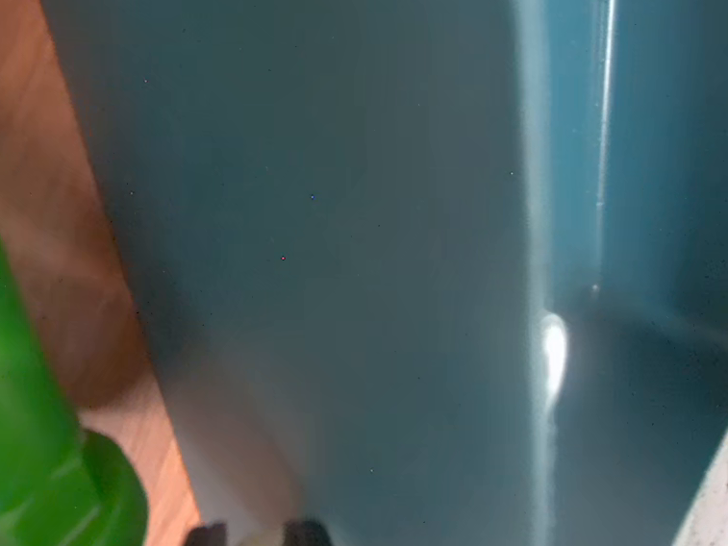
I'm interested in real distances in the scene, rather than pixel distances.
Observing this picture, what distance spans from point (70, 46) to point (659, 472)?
20.3 cm

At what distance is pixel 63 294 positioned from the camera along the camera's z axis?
3.79 inches

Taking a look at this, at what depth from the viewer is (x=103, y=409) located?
0.11m

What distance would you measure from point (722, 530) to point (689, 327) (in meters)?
0.45

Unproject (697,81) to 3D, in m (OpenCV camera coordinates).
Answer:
(0.101, -0.057, 0.212)

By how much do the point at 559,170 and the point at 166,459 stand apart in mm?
160

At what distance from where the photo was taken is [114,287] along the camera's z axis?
103 mm

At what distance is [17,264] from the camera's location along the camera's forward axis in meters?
0.09

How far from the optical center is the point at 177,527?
0.13m

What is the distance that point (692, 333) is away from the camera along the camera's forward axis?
25.9 cm

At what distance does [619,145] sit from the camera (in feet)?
0.79

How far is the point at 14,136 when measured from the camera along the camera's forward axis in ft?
0.27

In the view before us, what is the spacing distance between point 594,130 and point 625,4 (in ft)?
0.14

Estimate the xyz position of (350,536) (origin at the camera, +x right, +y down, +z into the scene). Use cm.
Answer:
(-0.3, 3.2, 9.1)

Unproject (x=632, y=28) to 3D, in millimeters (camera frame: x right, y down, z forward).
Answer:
(84, -74, 215)

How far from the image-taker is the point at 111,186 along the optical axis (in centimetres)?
9.3
